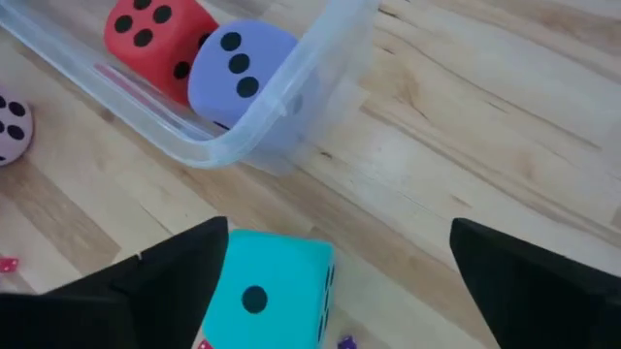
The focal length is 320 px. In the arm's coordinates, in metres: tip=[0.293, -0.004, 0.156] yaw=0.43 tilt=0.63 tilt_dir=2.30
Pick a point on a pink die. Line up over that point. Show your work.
Pink die: at (16, 116)
Going straight down, the gripper lands at: (364, 243)
Error right in the picture ≈ -0.370 m
Error up in the picture ≈ 0.133 m
Picture right, in the arm's axes = (cos(yaw), sin(yaw)) = (cos(0.43), sin(0.43)) = (0.909, 0.417)
Picture up, in the arm's axes = (-sin(yaw), cos(yaw)) = (-0.417, 0.909)
Move = error right × picture right + error up × picture up = -0.370 × (0.909, 0.417) + 0.133 × (-0.417, 0.909) = (-0.392, -0.033) m
Goal = tip + move = (0.293, -0.004) + (-0.392, -0.033) = (-0.099, -0.037) m
Distance to move = √((-0.392)² + (-0.033)²) = 0.393 m
Lined up before the move (within 0.02 m)? 0.393 ≥ 0.02, so no
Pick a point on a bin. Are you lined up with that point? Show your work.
Bin: at (340, 39)
Going straight down, the gripper lands at: (364, 243)
Error right in the picture ≈ -0.003 m
Error up in the picture ≈ 0.095 m
Picture right, in the arm's axes = (cos(yaw), sin(yaw)) = (cos(0.43), sin(0.43)) = (0.909, 0.417)
Picture up, in the arm's axes = (-sin(yaw), cos(yaw)) = (-0.417, 0.909)
Move = error right × picture right + error up × picture up = -0.003 × (0.909, 0.417) + 0.095 × (-0.417, 0.909) = (-0.042, 0.085) m
Goal = tip + move = (0.293, -0.004) + (-0.042, 0.085) = (0.251, 0.081) m
Distance to move = √((-0.042)² + 0.085²) = 0.095 m
Lined up (within 0.02 m)? 0.095 ≥ 0.02, so no
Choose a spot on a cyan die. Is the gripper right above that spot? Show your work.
Cyan die: at (268, 310)
Going straight down, the gripper lands at: (364, 243)
Error right in the picture ≈ -0.057 m
Error up in the picture ≈ -0.043 m
Picture right, in the arm's axes = (cos(yaw), sin(yaw)) = (cos(0.43), sin(0.43)) = (0.909, 0.417)
Picture up, in the arm's axes = (-sin(yaw), cos(yaw)) = (-0.417, 0.909)
Move = error right × picture right + error up × picture up = -0.057 × (0.909, 0.417) + (-0.043) × (-0.417, 0.909) = (-0.034, -0.063) m
Goal = tip + move = (0.293, -0.004) + (-0.034, -0.063) = (0.259, -0.067) m
Distance to move = √((-0.034)² + (-0.063)²) = 0.072 m
Lined up (within 0.02 m)? 0.072 ≥ 0.02, so no
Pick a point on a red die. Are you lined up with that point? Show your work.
Red die: at (158, 29)
Going straight down, the gripper lands at: (364, 243)
Error right in the picture ≈ -0.154 m
Error up in the picture ≈ 0.165 m
Picture right, in the arm's axes = (cos(yaw), sin(yaw)) = (cos(0.43), sin(0.43)) = (0.909, 0.417)
Picture up, in the arm's axes = (-sin(yaw), cos(yaw)) = (-0.417, 0.909)
Move = error right × picture right + error up × picture up = -0.154 × (0.909, 0.417) + 0.165 × (-0.417, 0.909) = (-0.209, 0.086) m
Goal = tip + move = (0.293, -0.004) + (-0.209, 0.086) = (0.084, 0.082) m
Distance to move = √((-0.209)² + 0.086²) = 0.226 m
Lined up (within 0.02 m)? 0.226 ≥ 0.02, so no
